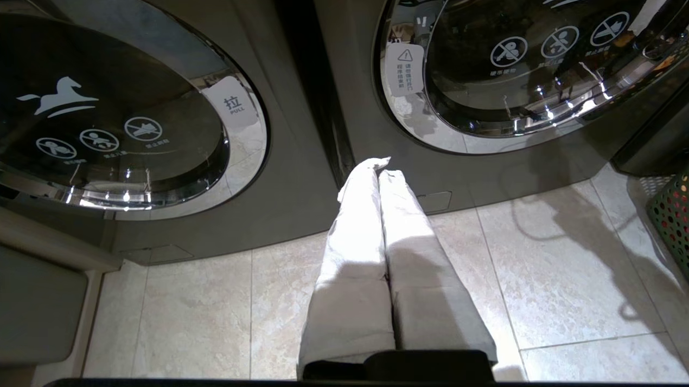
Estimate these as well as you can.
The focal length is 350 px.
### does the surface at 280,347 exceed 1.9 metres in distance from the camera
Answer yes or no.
no

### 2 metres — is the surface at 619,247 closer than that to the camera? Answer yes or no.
yes

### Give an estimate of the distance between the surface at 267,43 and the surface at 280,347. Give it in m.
0.780 metres or so.

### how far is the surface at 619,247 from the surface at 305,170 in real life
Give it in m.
They're about 0.841 metres apart.

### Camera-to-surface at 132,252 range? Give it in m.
Approximately 1.003 metres.

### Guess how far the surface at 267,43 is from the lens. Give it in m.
Depth: 0.501 metres.

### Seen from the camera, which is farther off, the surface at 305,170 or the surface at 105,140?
Farther: the surface at 305,170

